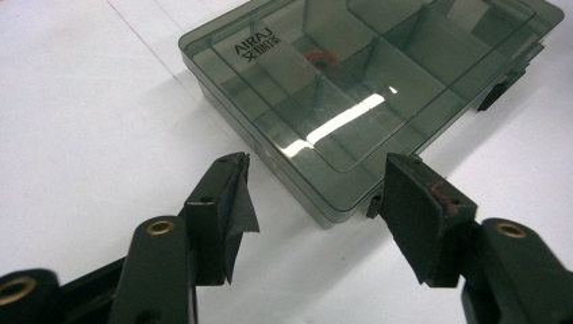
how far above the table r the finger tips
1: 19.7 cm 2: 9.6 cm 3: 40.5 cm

2

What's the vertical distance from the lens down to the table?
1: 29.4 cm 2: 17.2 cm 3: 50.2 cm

2

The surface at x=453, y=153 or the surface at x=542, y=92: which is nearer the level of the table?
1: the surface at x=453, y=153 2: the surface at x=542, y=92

1

